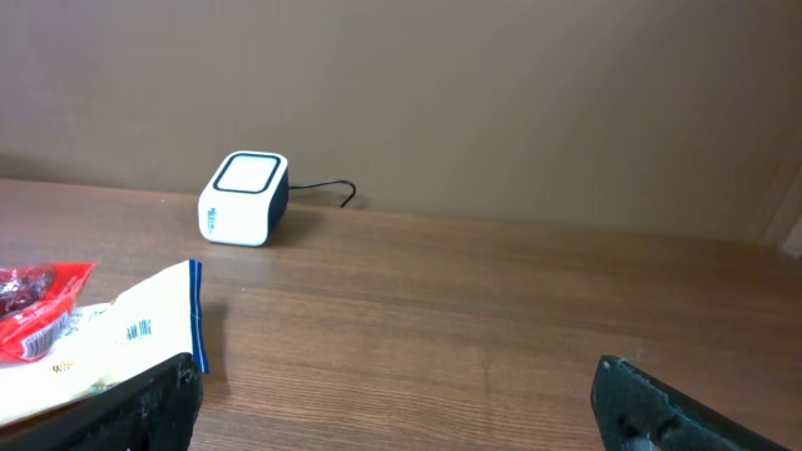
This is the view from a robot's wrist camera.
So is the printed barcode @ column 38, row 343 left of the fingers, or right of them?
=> Left, no doubt.
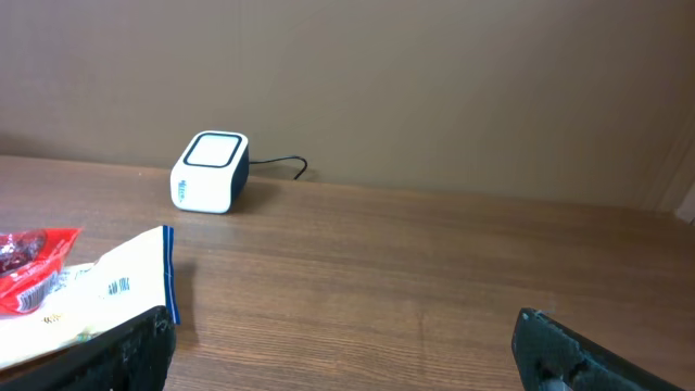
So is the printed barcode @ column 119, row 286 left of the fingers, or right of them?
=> Left, no doubt.
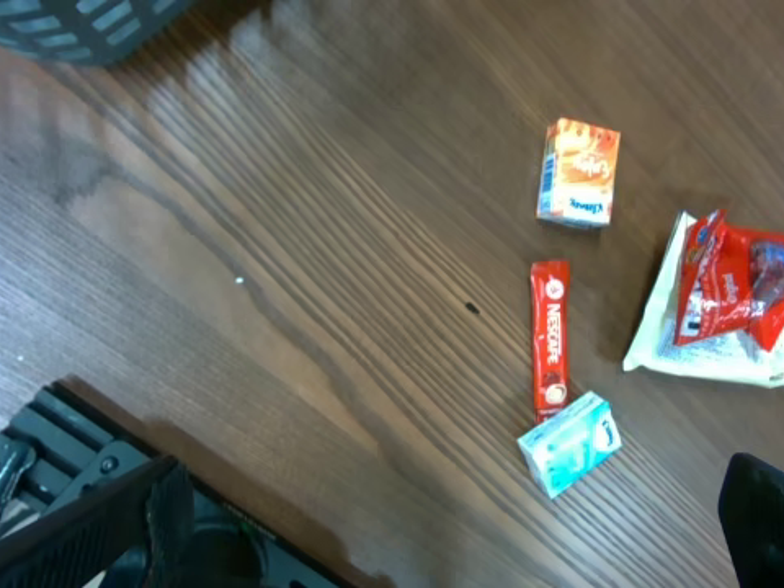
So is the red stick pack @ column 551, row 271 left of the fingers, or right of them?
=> Right, no doubt.
